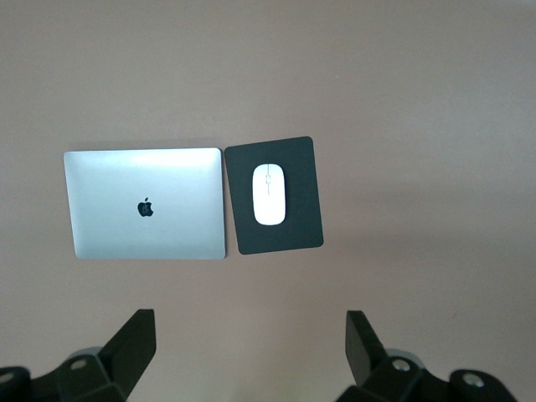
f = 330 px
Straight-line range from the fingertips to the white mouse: 17.1 in.
